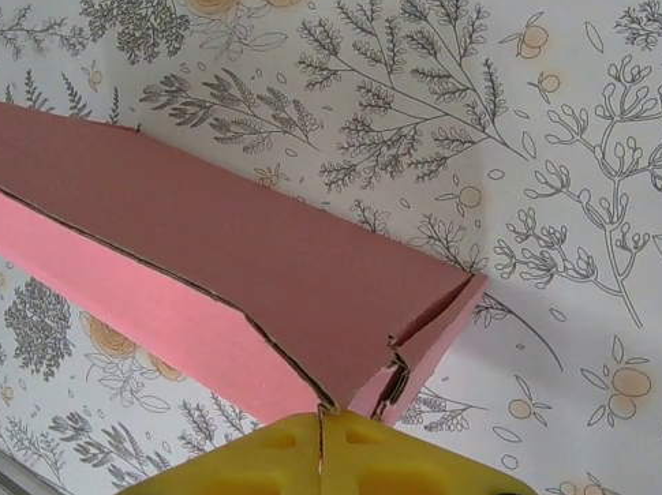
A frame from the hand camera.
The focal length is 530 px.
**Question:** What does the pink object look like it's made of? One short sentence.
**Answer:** It looks like it's made of corrugated cardboard.

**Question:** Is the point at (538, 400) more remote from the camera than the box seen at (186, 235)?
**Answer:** Yes

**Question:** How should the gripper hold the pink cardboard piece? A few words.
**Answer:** Gently, so it doesn't crush

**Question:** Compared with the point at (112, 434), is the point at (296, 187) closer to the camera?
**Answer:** Yes

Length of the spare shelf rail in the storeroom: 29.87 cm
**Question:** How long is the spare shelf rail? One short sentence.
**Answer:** The spare shelf rail is 29.87 cm long.

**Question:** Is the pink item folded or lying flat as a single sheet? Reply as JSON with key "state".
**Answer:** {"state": "folded"}

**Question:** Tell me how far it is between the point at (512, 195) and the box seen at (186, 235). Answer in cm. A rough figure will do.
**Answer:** 14

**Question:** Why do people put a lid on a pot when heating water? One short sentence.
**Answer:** A lid traps heat so the water boils faster.

